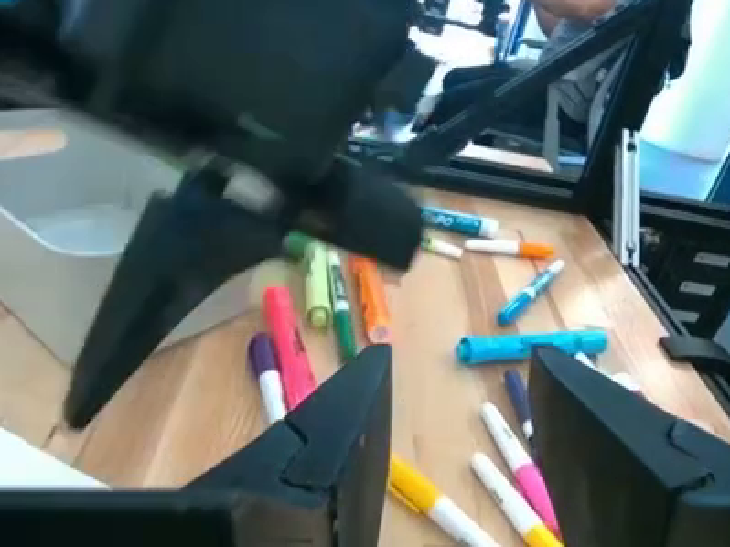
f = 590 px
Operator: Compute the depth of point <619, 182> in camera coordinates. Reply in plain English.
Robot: 60.9 cm from the camera.
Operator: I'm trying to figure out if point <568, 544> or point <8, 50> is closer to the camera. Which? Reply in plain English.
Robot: Pretty sure it's point <568, 544>.
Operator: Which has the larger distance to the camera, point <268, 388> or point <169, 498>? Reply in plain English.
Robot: Point <268, 388> lies farther out.
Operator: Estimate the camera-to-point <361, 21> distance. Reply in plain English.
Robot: Around 10.9 cm.
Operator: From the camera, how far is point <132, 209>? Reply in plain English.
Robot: The camera is 48.1 cm from point <132, 209>.
